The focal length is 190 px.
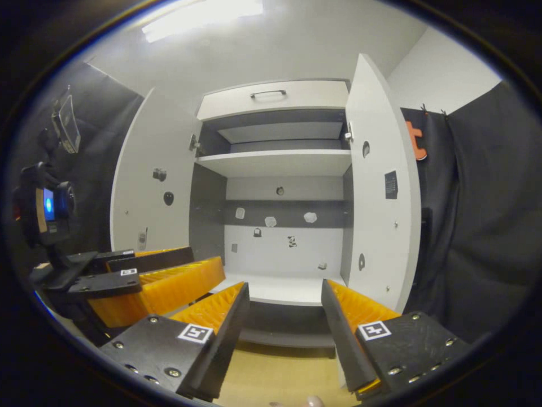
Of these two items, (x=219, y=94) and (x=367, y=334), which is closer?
(x=367, y=334)

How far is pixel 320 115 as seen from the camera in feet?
1.074

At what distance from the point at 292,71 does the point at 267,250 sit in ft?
1.905

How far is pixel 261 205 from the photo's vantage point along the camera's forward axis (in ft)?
1.603

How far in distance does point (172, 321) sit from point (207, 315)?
27mm

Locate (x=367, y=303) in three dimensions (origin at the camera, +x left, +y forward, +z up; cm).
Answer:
(-6.2, 8.9, -7.4)

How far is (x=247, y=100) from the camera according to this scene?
354mm

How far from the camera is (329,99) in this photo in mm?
299

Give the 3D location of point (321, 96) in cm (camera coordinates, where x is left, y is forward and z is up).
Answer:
(-10.0, 30.6, 25.5)

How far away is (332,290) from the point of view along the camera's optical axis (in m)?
0.118

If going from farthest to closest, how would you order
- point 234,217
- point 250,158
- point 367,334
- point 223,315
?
1. point 234,217
2. point 250,158
3. point 223,315
4. point 367,334

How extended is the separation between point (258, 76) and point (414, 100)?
0.939m

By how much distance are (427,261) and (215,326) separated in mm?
912

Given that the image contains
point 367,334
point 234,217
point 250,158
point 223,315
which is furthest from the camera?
point 234,217

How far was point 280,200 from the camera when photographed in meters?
0.478

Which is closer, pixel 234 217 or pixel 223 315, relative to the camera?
pixel 223 315

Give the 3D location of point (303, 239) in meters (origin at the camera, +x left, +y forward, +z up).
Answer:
(-0.083, 0.450, -0.104)

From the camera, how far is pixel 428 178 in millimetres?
584

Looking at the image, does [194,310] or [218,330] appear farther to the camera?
[194,310]

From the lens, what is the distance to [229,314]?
87mm

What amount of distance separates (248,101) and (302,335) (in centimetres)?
61.3

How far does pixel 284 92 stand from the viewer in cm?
32.8

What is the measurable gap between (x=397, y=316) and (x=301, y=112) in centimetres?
39.5
